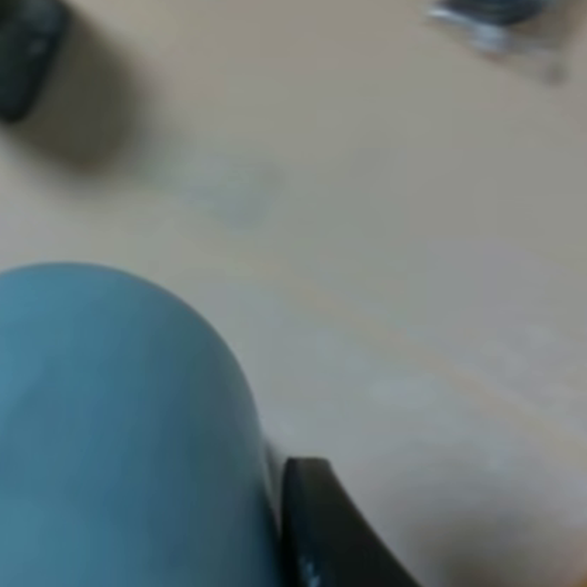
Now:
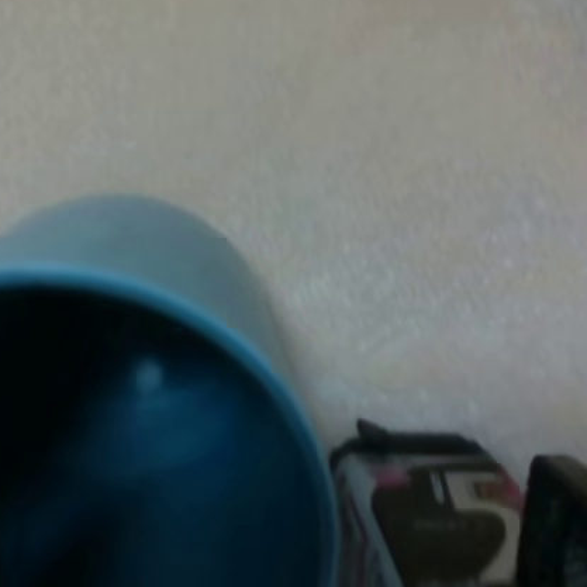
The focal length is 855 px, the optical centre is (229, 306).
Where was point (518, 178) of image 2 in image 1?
[188, 296]
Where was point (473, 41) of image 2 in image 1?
[144, 244]
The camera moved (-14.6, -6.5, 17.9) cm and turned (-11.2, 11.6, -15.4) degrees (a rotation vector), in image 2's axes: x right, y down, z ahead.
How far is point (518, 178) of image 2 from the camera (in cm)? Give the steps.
Same point in image 1: (188, 296)
Lens distortion: small
Corrected for the turn = (188, 296) rotated by (11.2, -11.6, 15.4) degrees = (37, 89)
Shift in x = 37 − 518 = -481 px
Pixels from centre = 37 − 229 = -192 px
Depth = (focal length × move right − pixels from centre × move ahead) / shift = (855 × (-14.6) − (-192) × 17.9) / (-481) = (-12483 − (-3436.8)) / (-481) = -9046.2 / (-481) = 18.8 cm
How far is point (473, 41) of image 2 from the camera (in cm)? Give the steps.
Same point in image 1: (144, 244)
Lens distortion: small
Corrected for the turn = (144, 244) rotated by (11.2, -11.6, 15.4) degrees = (3, 20)
Shift in x = 3 − 473 = -470 px
Pixels from centre = 3 − 229 = -226 px
Depth = (focal length × move right − pixels from centre × move ahead) / shift = (855 × (-14.6) − (-226) × 17.9) / (-470) = (-12483 − (-4045.4)) / (-470) = -8437.6 / (-470) = 18.0 cm
